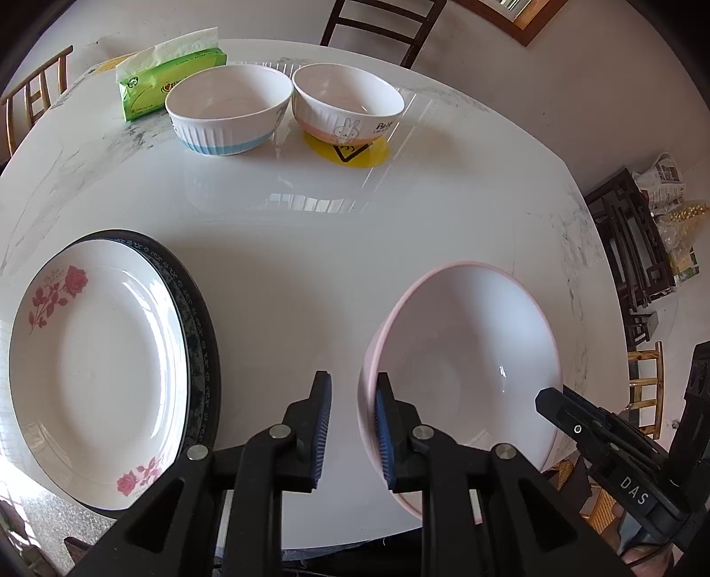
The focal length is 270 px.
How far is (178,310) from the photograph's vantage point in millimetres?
128

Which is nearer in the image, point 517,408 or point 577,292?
point 517,408

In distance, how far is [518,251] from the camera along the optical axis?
0.293 m

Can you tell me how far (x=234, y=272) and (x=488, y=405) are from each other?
20.5cm

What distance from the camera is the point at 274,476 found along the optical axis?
0.061m

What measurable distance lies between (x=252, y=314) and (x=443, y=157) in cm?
29.9

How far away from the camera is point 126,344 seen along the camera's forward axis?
12.6 centimetres

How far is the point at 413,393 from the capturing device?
17.0cm

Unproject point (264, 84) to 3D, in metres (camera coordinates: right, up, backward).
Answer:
(-0.086, 0.225, -0.199)

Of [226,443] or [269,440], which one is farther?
[226,443]

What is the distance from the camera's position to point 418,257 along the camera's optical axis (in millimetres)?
236

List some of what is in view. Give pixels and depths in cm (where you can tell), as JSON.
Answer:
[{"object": "blue-banded bowl", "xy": [228, 108], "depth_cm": 19.1}, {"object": "green tissue pack", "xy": [164, 79]}, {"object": "dark-rimmed plate", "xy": [201, 337], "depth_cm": 13.6}, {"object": "large pink-rimmed bowl", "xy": [461, 355], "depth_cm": 17.4}, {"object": "yellow coaster", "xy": [350, 153], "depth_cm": 25.2}, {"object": "rose-patterned plate", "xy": [92, 377]}]

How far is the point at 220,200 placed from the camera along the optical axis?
195mm

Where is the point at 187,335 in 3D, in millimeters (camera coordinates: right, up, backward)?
(-87, -15, -128)

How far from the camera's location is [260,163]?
217mm

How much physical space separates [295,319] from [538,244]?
0.348 metres

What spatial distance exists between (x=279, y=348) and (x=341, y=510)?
0.126m

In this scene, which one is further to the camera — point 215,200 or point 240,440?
point 215,200
